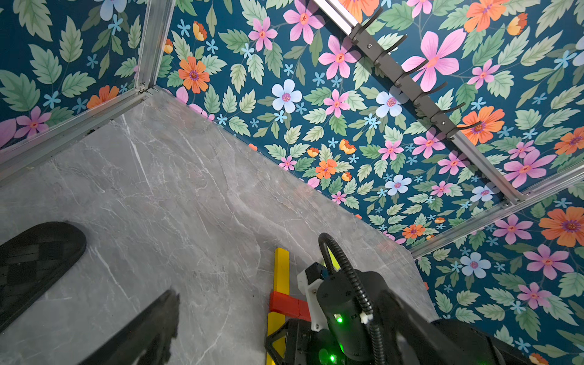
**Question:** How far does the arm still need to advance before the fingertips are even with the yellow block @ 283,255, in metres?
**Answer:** 0.270 metres

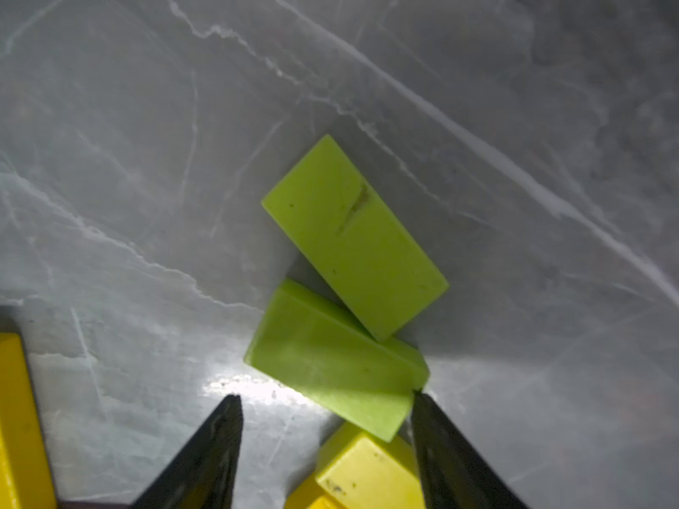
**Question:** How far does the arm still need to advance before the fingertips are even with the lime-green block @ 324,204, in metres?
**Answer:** 0.026 metres

